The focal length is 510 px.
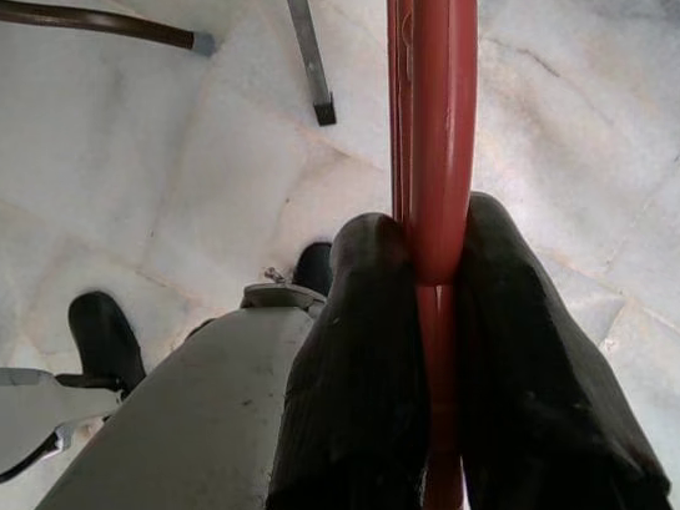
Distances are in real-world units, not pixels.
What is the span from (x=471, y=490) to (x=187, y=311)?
62.4cm

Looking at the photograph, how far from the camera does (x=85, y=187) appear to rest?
646 mm

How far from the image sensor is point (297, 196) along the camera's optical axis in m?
0.629

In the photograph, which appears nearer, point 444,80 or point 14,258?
point 444,80

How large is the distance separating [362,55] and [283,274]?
287 mm

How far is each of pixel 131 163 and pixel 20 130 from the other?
14.9cm

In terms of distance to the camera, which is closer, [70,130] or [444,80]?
[444,80]

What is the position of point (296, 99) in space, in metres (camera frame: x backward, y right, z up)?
(-0.616, -0.054, 0.192)

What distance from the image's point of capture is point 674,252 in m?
0.619

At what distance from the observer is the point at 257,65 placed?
2.015 feet

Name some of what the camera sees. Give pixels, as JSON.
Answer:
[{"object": "red hanger", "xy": [429, 109]}]

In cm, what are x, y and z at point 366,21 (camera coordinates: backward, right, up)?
(-60.0, 3.2, 28.3)

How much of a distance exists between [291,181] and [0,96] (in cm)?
38.5

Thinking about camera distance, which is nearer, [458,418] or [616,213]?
[458,418]

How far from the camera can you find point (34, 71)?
635 millimetres

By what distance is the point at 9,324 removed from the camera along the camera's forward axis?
0.671 meters

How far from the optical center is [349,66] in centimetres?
60.7

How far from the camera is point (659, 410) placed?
649mm
